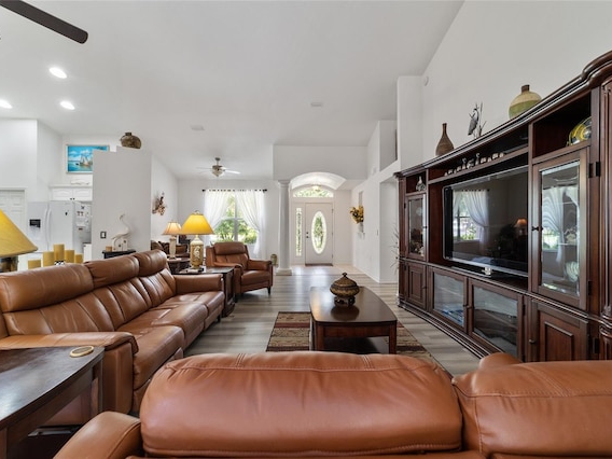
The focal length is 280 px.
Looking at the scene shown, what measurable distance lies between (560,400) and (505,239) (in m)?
2.33

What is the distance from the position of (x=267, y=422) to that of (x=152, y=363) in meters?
1.59

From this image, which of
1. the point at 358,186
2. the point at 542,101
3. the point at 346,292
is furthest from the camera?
the point at 358,186

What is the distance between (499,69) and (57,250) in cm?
495

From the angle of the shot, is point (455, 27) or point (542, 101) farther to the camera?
point (455, 27)

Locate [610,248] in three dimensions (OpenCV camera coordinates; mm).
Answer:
(1468, 91, 1330)

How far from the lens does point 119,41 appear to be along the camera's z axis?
363 cm

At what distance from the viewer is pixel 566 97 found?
1602mm

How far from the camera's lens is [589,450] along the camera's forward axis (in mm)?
484

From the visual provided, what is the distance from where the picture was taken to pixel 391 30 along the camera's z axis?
346 cm

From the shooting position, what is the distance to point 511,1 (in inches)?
102

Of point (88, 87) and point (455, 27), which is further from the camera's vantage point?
point (88, 87)

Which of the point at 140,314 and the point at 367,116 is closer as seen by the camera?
the point at 140,314

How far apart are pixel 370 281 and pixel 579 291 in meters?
4.69

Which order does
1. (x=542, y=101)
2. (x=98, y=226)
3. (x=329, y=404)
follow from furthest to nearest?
(x=98, y=226)
(x=542, y=101)
(x=329, y=404)

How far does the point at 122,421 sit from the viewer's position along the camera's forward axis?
621 millimetres

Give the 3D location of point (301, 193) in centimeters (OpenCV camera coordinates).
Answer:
(-14, -119, 932)

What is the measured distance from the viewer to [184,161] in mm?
7636

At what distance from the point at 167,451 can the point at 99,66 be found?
5.34m

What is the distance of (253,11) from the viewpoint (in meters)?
3.16

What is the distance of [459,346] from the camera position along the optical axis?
108 inches

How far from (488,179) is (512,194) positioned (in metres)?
0.31

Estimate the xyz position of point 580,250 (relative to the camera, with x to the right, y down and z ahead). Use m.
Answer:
(1.54, 0.12, 1.55)
